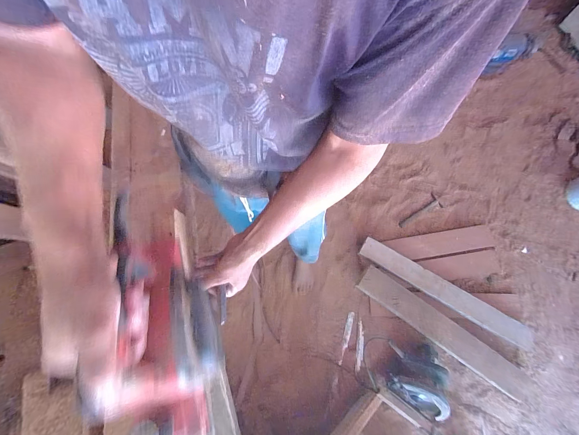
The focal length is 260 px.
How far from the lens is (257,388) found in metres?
1.013

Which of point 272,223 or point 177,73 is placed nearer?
point 177,73

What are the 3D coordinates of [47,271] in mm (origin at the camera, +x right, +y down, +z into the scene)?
(-214, 47, 228)

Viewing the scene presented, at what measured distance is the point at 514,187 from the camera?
1.267 meters

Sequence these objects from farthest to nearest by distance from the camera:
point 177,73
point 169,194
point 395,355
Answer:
point 395,355 → point 169,194 → point 177,73

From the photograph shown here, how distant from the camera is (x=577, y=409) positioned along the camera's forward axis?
2.837 ft

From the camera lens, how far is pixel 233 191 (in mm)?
493

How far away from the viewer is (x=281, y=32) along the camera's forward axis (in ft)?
0.554

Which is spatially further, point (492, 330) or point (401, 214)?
point (401, 214)

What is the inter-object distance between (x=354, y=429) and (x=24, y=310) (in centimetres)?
135.4

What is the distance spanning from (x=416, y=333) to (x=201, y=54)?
1177 mm

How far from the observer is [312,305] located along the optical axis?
117.5 cm

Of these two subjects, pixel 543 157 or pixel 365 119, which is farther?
pixel 543 157

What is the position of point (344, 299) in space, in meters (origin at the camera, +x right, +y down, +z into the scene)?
(0.245, 0.367, 1.156)

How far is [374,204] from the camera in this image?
1258 millimetres

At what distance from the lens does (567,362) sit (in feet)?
2.984

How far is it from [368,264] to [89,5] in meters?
1.090

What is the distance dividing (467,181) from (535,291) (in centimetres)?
56.3

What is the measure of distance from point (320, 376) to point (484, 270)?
2.719 feet

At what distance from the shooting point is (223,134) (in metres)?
0.312

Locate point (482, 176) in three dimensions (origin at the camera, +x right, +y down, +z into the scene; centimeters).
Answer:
(98.9, -21.1, 132.3)

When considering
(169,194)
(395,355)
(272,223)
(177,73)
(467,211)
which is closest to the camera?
(177,73)

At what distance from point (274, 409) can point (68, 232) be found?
1.041m
